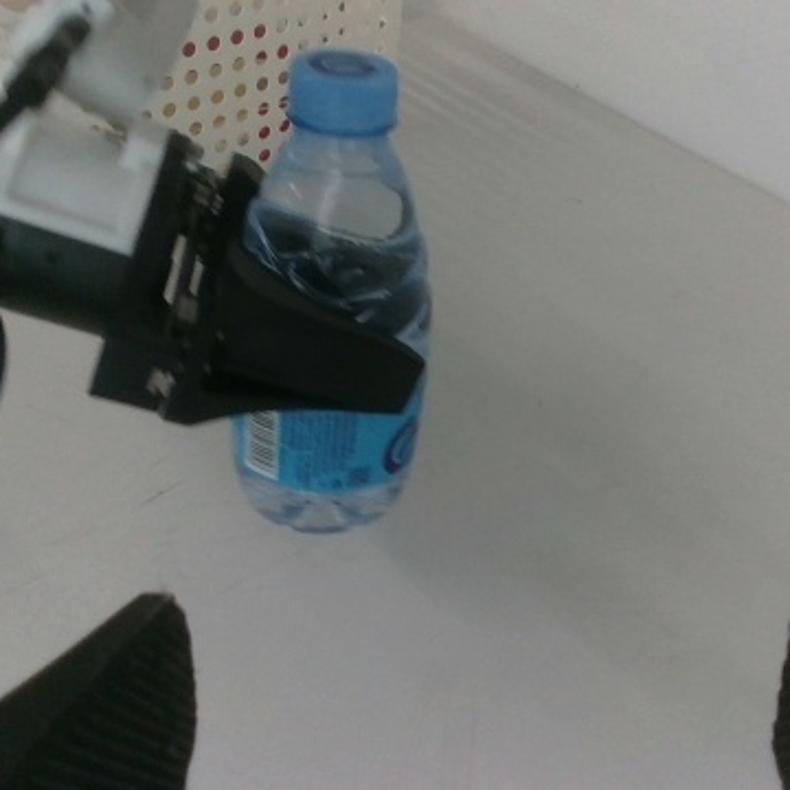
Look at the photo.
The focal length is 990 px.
The basket has a depth from the camera of 0.578 m.
Measured from the camera, the farther of the barcode at pixel (x=268, y=442) and the bottle is the barcode.
Looking through the camera, the blue cap is about 0.278 m away.
To grasp the blue cap, the gripper must open about 0.030 m.
